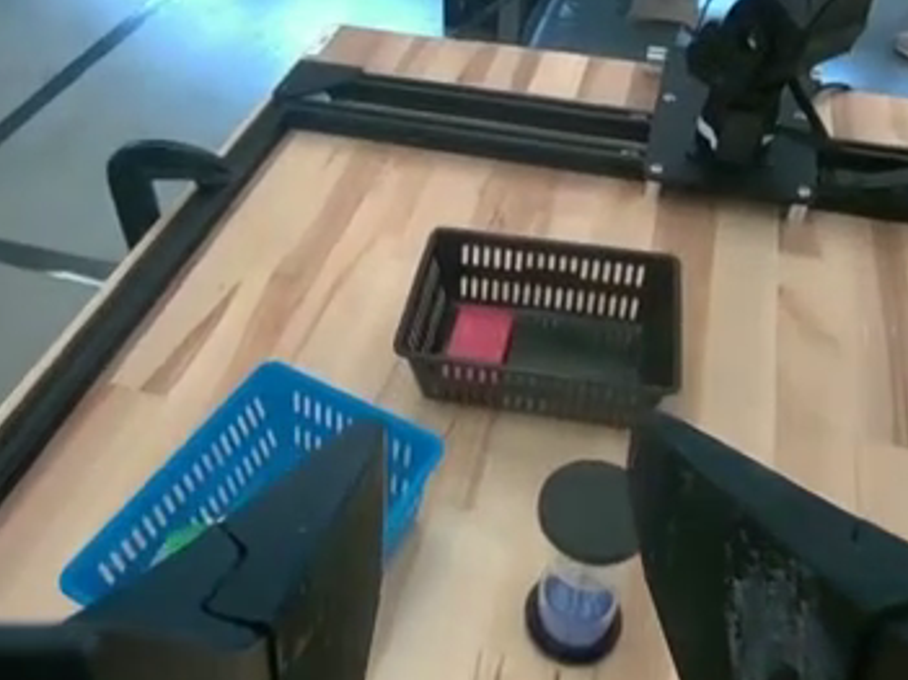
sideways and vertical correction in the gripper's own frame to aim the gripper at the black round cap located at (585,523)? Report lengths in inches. Right: 1.8 in / down: 5.5 in.
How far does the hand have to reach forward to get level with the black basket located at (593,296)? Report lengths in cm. 40.7 cm.
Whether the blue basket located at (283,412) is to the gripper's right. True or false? False.
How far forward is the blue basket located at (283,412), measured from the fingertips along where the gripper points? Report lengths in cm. 31.3 cm.
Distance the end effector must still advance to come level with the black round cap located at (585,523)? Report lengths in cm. 18.4 cm.
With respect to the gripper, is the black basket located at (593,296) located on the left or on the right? Right.
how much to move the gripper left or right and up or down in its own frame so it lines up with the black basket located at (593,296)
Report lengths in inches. Right: 3.4 in / down: 4.8 in.
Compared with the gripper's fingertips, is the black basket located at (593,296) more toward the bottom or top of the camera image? Top.
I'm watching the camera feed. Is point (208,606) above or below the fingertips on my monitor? Below.
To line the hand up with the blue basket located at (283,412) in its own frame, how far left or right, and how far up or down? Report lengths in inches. Left: 3.8 in / down: 6.2 in.
